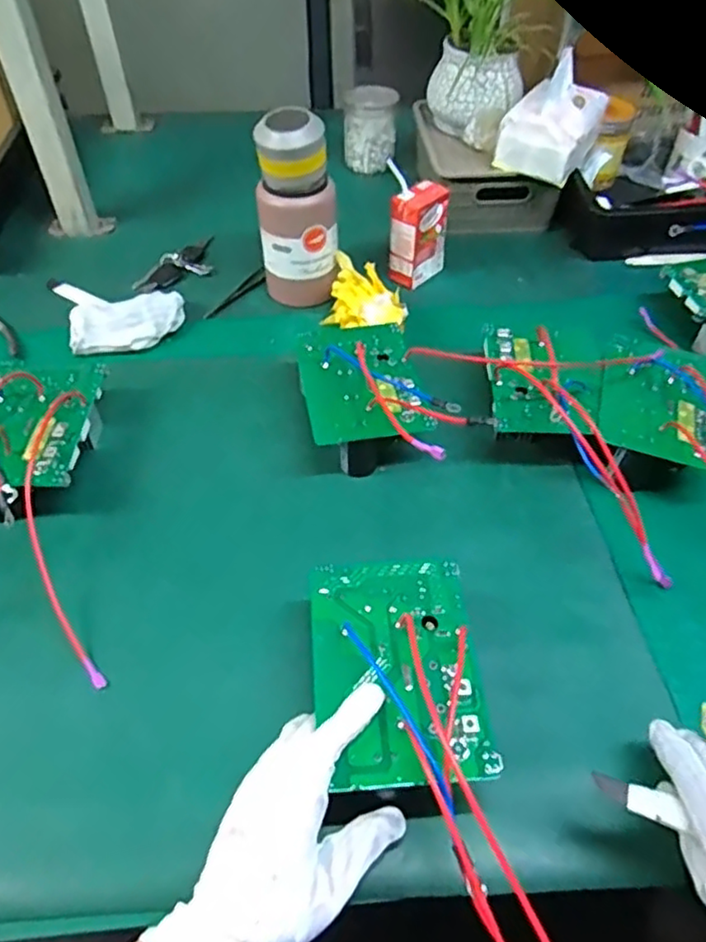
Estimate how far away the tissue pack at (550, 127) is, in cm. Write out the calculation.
Opposite edges: (573, 72), (492, 165)
Actual size ≈ 15.6 cm
Apparent size = √((573 − 492)² + (165 − 72)²) = 123 px
Focal length ≈ 650 px
Distance = focal length × actual size / apparent size = 650 × 15.6 / 123 = 82.4 cm
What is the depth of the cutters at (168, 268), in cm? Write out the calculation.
Opposite edges: (133, 290), (213, 238)
Actual size ≈ 12.4 cm
Apparent size = √((213 − 133)² + (290 − 238)²) = 95 px
Distance = focal length × actual size / apparent size = 650 × 12.4 / 95 = 84.8 cm
